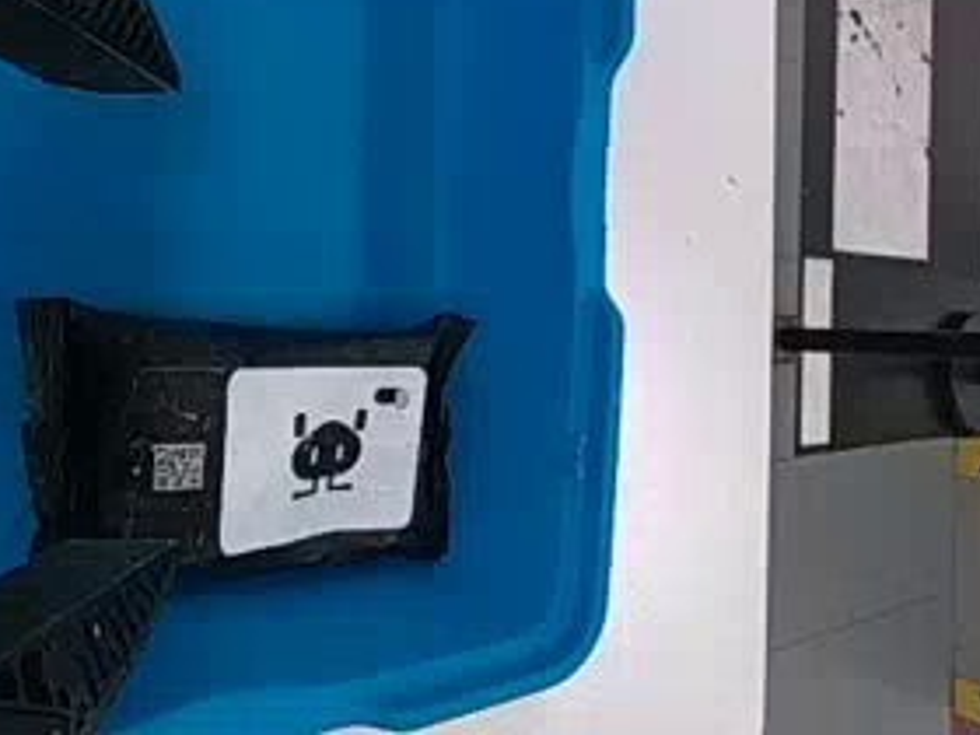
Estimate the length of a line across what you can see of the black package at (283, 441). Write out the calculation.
Physical size ~ 13.2 cm
Endpoints: (27, 431), (447, 449)
Size in pixels = sqrt((447 - 27)**2 + (449 - 431)**2) = 420 px
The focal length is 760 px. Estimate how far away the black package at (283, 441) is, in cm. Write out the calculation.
Distance from the camera = focal length * physical size / size in pixels = 760 * 13.2 / 420 = 23.9 cm
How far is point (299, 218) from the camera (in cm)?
26.9
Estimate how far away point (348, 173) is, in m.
0.278
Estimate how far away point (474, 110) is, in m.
0.282
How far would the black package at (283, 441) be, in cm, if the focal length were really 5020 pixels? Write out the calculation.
Distance from the camera = focal length * physical size / size in pixels = 5020 * 13.2 / 420 = 157.8 cm
